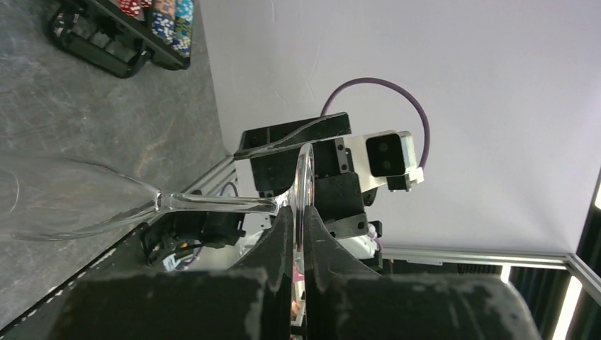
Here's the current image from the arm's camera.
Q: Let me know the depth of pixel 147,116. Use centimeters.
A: ~54.4 centimeters
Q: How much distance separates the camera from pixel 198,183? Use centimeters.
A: ~71.2 centimeters
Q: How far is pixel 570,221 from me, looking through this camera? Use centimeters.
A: ~78.1 centimeters
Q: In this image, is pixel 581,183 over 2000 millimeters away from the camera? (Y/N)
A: N
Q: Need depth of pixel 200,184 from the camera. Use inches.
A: ~28.2 inches
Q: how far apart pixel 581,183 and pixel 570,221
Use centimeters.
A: ~10.7 centimeters
